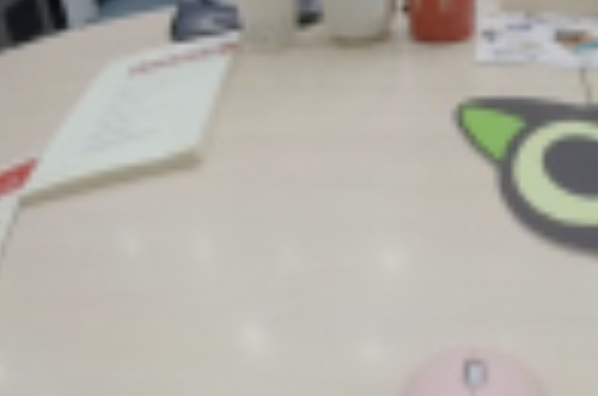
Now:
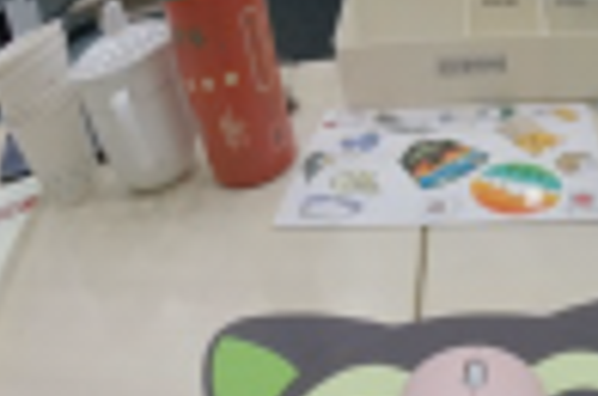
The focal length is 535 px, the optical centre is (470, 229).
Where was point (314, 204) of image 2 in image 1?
[502, 53]
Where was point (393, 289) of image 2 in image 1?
[572, 92]
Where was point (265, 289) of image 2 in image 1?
[484, 89]
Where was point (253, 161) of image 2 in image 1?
[456, 23]
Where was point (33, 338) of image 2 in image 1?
[276, 117]
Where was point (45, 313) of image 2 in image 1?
[283, 104]
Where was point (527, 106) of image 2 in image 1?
out of view
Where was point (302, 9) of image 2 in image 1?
out of view
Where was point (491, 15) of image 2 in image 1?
out of view
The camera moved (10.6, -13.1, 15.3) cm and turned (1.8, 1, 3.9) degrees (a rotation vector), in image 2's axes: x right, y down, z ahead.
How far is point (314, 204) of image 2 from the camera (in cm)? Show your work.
In image 1: (502, 53)
Lens distortion: too large to triangulate
Estimated depth ≈ 32.4 cm
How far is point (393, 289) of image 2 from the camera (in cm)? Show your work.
In image 1: (572, 92)
Lens distortion: small
Without the rotation = (572, 92) rotated by (-1.8, -1, -3.9) degrees = (553, 104)
Disparity in y = 104 - 289 = -185 px
Pixels from centre = 104 - 229 = -125 px
Depth = (focal length * move down - pixels from centre * move ahead) / disparity = (535 * (-13.1) - (-125) * 15.3) / (-185) = (-7008.5 - (-1912.5)) / (-185) = -5096 / (-185) = 27.5 cm
